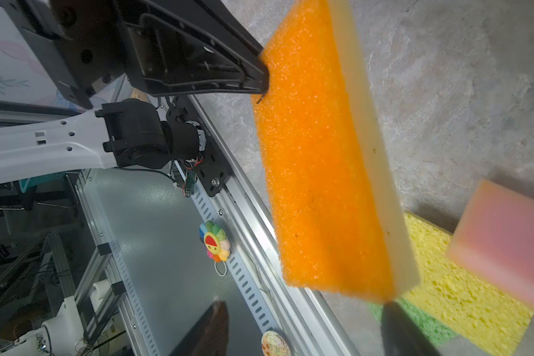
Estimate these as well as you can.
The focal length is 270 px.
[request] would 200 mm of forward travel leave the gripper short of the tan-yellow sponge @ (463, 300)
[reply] No
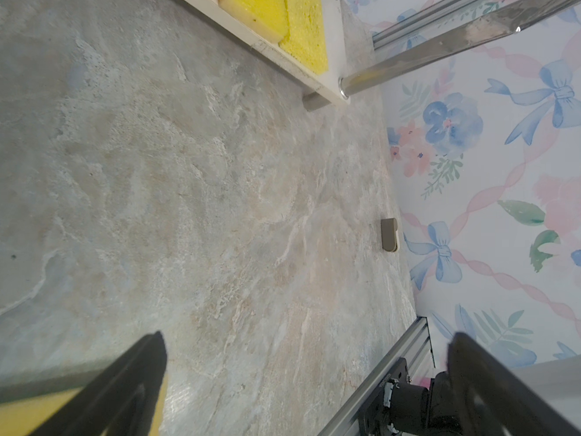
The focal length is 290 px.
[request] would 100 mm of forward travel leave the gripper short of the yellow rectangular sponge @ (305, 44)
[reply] Yes
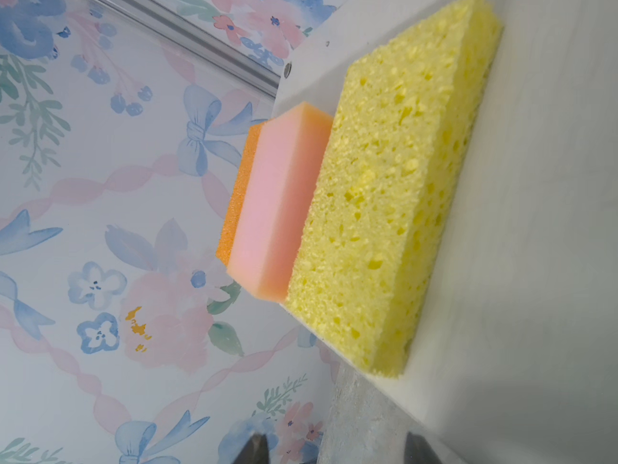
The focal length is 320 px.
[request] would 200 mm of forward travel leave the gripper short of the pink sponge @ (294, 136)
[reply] No
